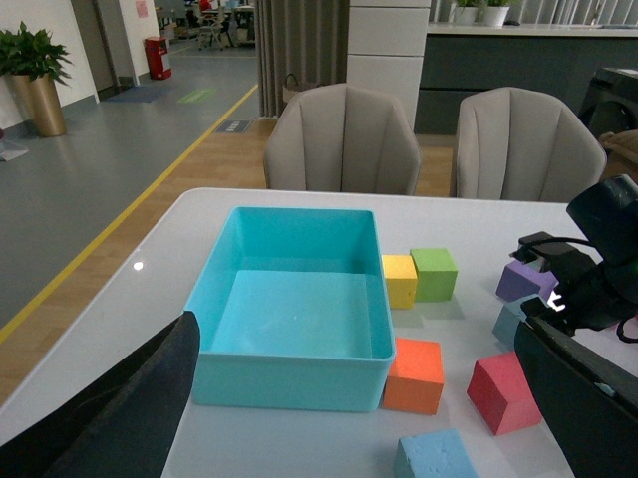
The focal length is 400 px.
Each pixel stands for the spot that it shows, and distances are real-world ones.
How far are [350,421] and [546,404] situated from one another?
0.393m

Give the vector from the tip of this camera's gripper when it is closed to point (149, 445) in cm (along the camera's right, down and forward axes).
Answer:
(-4.2, 1.8, -2.4)

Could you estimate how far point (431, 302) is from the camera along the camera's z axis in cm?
62.0

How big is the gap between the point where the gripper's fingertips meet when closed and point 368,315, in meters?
0.498

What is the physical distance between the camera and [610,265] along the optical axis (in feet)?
1.218

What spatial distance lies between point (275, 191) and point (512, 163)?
2.084 feet

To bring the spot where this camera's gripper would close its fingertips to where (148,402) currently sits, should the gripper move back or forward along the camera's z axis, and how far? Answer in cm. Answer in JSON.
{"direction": "back", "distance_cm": 2.6}

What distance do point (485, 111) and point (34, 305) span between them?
1871 millimetres

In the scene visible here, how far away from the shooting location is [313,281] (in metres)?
0.660

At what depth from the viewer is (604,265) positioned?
0.385 meters

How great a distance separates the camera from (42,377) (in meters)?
0.497

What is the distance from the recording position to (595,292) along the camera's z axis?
1.290 feet

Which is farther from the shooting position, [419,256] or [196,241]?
[196,241]

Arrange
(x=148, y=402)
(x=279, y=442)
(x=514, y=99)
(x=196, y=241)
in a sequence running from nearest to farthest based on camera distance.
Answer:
(x=148, y=402), (x=279, y=442), (x=196, y=241), (x=514, y=99)

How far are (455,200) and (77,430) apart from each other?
966 millimetres

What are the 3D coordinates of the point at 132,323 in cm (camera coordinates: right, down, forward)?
(-27.4, 11.6, 58.2)

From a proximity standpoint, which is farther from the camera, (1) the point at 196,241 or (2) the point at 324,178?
(2) the point at 324,178

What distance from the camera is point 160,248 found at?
75.3 cm

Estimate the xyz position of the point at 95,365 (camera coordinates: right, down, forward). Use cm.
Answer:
(-29.1, 15.8, 51.4)

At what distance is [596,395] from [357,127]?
101.1cm

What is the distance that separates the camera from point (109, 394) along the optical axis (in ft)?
0.229

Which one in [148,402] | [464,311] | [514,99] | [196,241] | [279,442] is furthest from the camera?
[514,99]

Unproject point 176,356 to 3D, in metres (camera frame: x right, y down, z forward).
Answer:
(-0.031, 0.024, 0.087)

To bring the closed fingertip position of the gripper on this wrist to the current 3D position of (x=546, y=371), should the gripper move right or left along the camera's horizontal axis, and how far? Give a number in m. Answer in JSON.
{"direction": "right", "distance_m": 0.043}

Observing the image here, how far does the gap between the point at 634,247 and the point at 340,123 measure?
2.590ft

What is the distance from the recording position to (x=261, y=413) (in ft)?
1.493

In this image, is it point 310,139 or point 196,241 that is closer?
point 196,241
